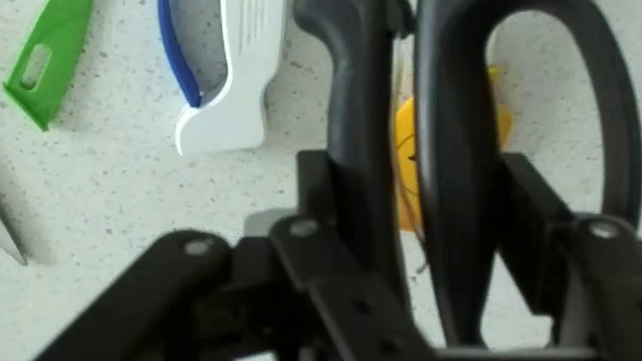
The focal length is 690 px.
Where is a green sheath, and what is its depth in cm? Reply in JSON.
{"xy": [54, 42], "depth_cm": 33.6}
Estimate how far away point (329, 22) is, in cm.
16.5
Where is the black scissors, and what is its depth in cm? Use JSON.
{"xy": [461, 62], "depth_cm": 15.0}
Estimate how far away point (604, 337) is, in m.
0.09
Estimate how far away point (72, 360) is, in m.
0.09
